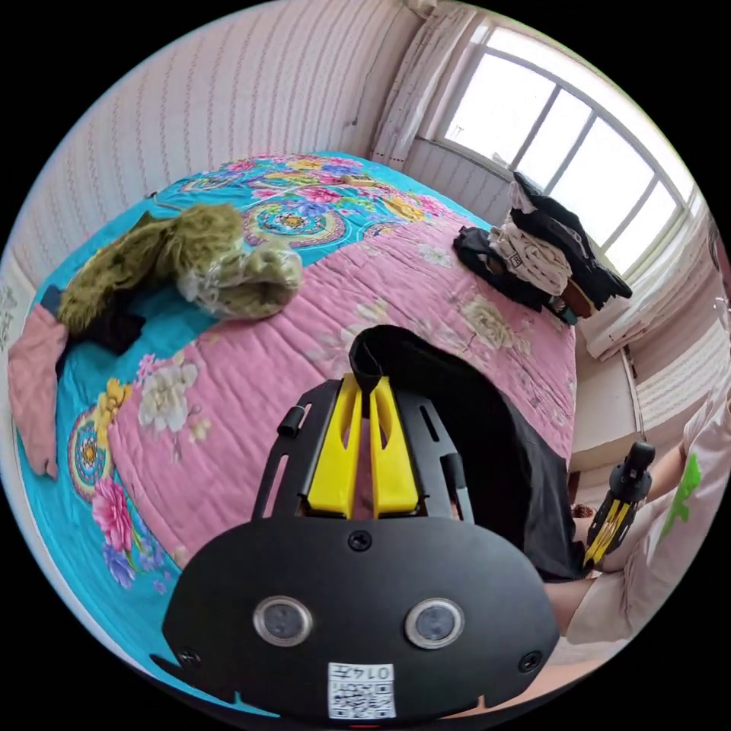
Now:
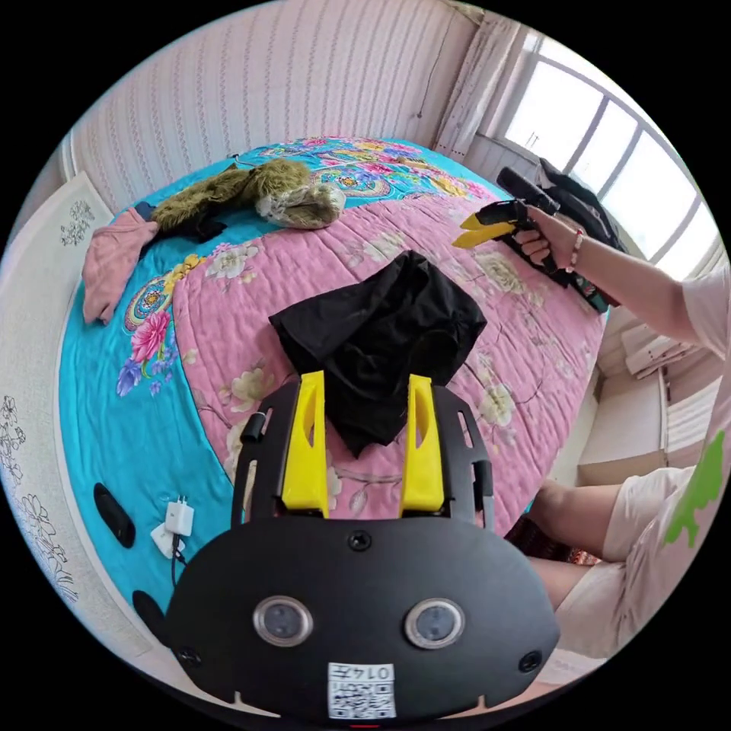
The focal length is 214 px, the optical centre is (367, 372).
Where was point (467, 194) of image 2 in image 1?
[424, 214]
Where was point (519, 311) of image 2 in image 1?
[515, 370]
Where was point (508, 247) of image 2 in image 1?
[485, 281]
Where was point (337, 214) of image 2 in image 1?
[295, 290]
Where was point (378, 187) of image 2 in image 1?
[331, 225]
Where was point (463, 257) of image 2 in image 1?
[451, 317]
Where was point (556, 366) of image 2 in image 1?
[552, 419]
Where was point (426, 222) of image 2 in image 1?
[402, 274]
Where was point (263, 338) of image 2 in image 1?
hidden
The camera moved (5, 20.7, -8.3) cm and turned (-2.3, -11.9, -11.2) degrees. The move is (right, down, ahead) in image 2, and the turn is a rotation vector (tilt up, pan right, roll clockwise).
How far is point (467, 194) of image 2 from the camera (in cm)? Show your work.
Same point in image 1: (424, 214)
Lens distortion: too large to triangulate
Depth ≈ 70.3 cm
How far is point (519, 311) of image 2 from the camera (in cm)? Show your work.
Same point in image 1: (515, 370)
Lens distortion: too large to triangulate
Depth ≈ 43.7 cm
